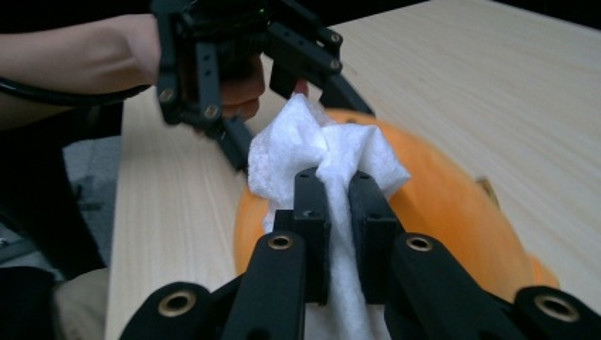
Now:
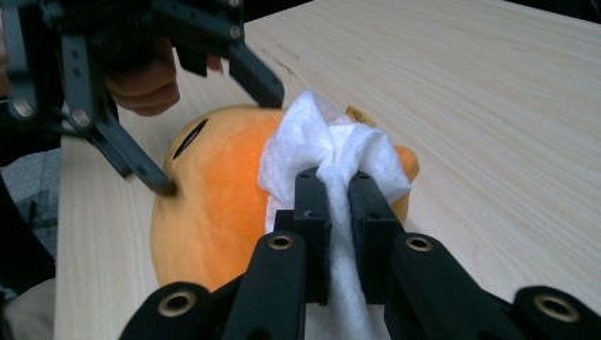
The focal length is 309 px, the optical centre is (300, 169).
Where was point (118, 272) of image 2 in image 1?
[168, 279]
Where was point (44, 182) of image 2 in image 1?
[91, 167]
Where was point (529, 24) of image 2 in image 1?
out of view
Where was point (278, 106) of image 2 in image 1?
hidden
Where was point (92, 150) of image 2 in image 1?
[149, 150]
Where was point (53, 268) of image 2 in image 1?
[96, 256]
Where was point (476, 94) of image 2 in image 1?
[556, 129]
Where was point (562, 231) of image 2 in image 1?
out of view
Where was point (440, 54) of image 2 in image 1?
[511, 81]
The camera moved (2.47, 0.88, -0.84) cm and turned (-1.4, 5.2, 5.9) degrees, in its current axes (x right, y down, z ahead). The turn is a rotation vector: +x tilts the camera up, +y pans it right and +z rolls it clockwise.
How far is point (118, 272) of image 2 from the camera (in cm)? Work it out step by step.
Match in image 1: (168, 279)
Lens distortion: small
Corrected for the turn = (168, 279) rotated by (1.4, -5.2, -5.9) degrees = (147, 290)
Disparity in x = 147 - 118 = 29 px
Pixels from centre = 147 - 300 = -153 px
Depth = (focal length × move right - pixels from centre × move ahead) / disparity = (309 × 2.47 - (-153) × (-0.84)) / 29 = (763.23 - 128.52) / 29 = 634.71 / 29 = 21.9 cm
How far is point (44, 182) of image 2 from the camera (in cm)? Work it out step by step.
Match in image 1: (91, 167)
Lens distortion: small
Corrected for the turn = (91, 167) rotated by (1.4, -5.2, -5.9) degrees = (48, 184)
Disparity in x = 48 - 44 = 4 px, too small to triangulate
Estimated depth ≈ 131.5 cm
